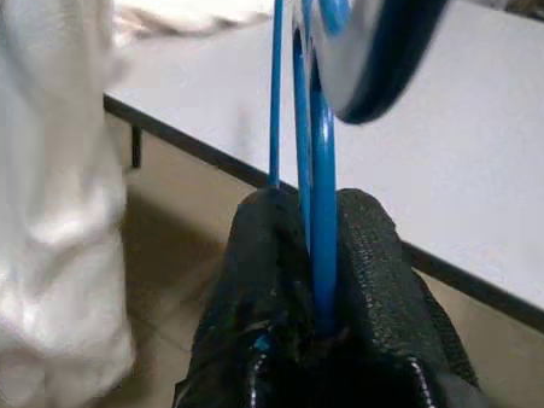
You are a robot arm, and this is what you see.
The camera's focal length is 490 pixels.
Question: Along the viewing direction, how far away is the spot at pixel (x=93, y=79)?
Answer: 0.359 m

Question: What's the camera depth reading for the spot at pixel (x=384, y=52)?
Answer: 0.063 m

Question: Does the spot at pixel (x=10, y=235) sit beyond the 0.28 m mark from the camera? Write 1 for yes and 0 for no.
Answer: 1

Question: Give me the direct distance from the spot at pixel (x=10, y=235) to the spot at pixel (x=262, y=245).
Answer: 0.371 m

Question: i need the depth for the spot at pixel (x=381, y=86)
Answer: 0.064 m

